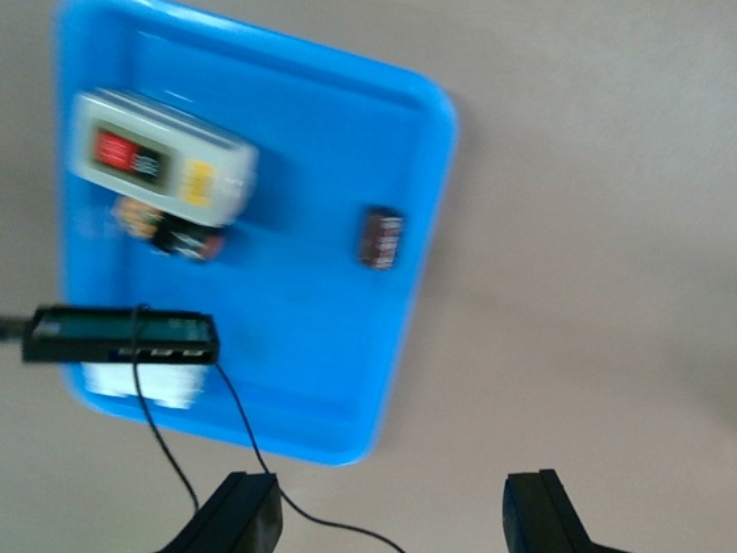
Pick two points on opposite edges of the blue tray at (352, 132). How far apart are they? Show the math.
True span ≈ 26.8 cm
Opposite edges: (59, 183), (419, 279)
Span in pixels = sqrt((419 - 59)^2 + (279 - 183)^2) = 373 px
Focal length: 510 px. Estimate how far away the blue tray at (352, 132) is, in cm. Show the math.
Distance = focal length * true span / span in pixels = 510 * 26.8 / 373 = 36.6 cm
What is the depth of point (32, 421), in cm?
49.3
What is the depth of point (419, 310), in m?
0.427
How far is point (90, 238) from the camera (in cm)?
38.4
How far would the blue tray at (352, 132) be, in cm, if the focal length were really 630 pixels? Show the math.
Distance = focal length * true span / span in pixels = 630 * 26.8 / 373 = 45.3 cm
